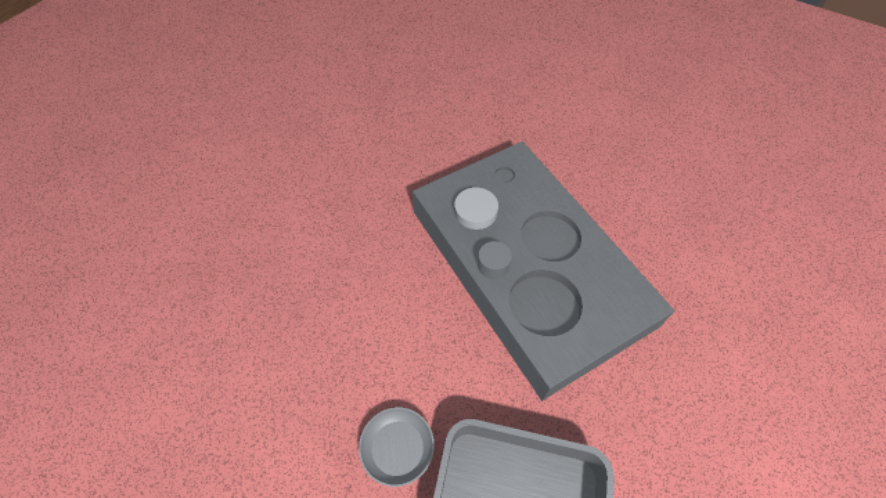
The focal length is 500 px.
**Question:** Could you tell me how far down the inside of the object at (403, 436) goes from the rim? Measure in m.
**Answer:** Around 0.009 meters.

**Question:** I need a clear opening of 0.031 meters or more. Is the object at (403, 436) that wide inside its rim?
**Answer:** Yes.

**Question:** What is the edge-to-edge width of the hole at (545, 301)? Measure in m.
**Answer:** Around 0.054 meters.

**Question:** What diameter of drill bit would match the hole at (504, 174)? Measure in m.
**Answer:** Around 0.018 meters.

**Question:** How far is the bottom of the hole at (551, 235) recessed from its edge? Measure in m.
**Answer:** Around 0.008 meters.

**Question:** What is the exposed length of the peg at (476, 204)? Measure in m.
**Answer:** Around 0.010 meters.

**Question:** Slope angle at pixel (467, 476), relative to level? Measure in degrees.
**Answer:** Around 0°.

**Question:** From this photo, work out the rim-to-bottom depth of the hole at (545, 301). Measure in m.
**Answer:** Around 0.011 meters.

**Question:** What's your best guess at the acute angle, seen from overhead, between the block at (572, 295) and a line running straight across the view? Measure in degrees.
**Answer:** Around 60°.

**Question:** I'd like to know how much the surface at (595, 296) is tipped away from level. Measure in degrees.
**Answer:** Around 0°.

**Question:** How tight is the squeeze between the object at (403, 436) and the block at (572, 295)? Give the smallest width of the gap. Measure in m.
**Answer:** Around 0.081 meters.

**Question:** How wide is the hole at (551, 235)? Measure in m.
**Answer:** Around 0.048 meters.

